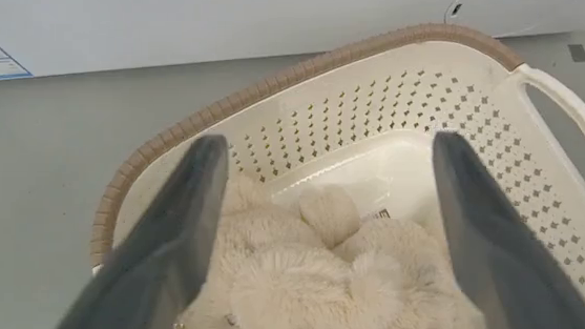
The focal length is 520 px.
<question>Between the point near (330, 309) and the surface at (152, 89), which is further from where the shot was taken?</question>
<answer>The surface at (152, 89)</answer>
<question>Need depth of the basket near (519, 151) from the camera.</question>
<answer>~37.0 cm</answer>
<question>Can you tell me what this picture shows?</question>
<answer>Two dark, blurry gripper fingers reach over a cream plastic basket with a brown wrapped rim, which has fluffy cream plush items inside and sits on a grey surface beside something white.</answer>
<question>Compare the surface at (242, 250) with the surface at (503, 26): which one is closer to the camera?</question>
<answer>The surface at (242, 250)</answer>
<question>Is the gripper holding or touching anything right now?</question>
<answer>The gripper's fingers are wide open with nothing gripped between them, though I can't tell whether they're touching the fluffy plush below.</answer>
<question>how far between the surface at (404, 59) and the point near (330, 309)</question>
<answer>~17.6 cm</answer>
